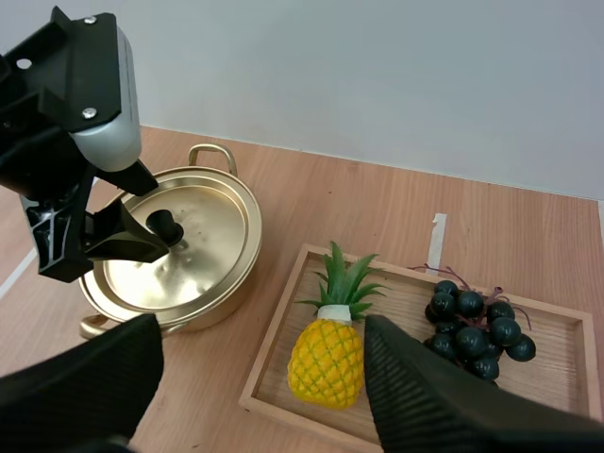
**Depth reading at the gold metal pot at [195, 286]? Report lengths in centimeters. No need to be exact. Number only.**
31

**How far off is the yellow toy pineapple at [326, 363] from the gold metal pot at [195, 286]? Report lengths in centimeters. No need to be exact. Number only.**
13

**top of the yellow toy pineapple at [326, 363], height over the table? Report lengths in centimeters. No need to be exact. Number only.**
7

